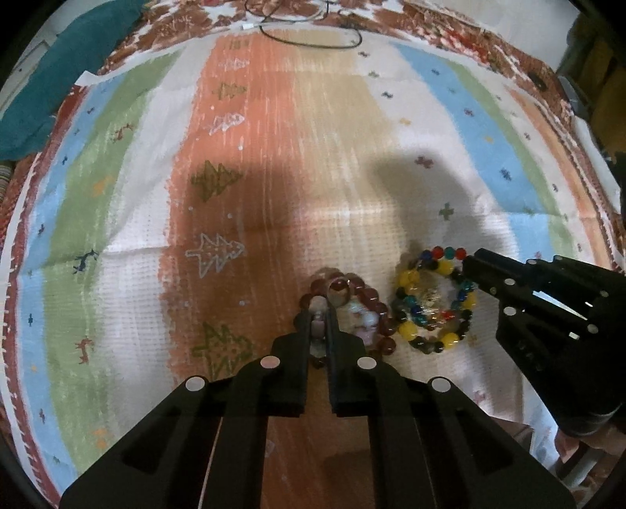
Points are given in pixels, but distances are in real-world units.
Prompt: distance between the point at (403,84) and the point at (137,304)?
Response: ~39.1cm

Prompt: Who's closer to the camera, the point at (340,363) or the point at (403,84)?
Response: Going with the point at (340,363).

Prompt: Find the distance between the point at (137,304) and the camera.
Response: Maybe 13.9cm.

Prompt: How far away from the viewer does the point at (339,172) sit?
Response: 19.2cm from the camera.

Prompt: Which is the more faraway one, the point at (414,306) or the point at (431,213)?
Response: The farther one is the point at (431,213).

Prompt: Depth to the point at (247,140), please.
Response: Roughly 19.3cm from the viewpoint.

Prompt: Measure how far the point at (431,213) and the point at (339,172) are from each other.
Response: About 8.7cm, straight-line.

